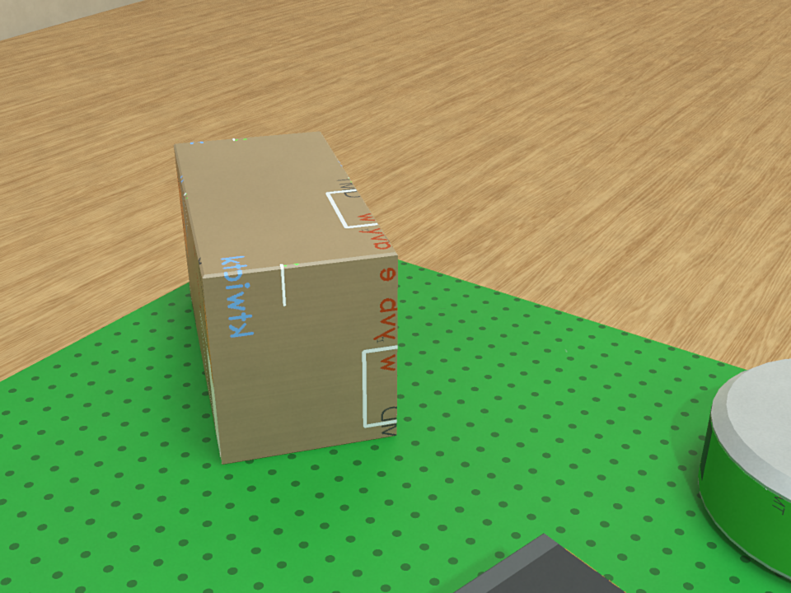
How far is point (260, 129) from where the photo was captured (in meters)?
2.54

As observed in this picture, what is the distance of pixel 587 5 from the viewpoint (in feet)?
12.82

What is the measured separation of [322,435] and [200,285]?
6.9 cm

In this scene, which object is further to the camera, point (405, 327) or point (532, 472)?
point (405, 327)

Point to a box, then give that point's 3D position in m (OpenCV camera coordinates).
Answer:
(287, 296), at (-0.034, 0.000, 0.304)

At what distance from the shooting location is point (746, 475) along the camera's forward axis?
0.918 ft

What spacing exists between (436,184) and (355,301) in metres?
1.92

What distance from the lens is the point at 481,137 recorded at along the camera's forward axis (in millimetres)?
2499

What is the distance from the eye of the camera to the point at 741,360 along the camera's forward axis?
155.8cm

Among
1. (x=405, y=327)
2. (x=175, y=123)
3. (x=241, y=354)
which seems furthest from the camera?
(x=175, y=123)

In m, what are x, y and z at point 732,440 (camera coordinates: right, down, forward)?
(0.102, 0.044, 0.289)

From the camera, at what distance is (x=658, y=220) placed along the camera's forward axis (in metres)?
2.04

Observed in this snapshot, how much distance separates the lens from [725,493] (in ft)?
0.96

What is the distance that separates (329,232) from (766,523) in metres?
0.16

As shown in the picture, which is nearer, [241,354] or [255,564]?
[255,564]

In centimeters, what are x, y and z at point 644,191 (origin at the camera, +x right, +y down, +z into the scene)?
(57.1, -24.1, 218.1)

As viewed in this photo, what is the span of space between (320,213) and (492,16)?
358.2 centimetres

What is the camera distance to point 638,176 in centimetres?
226.1
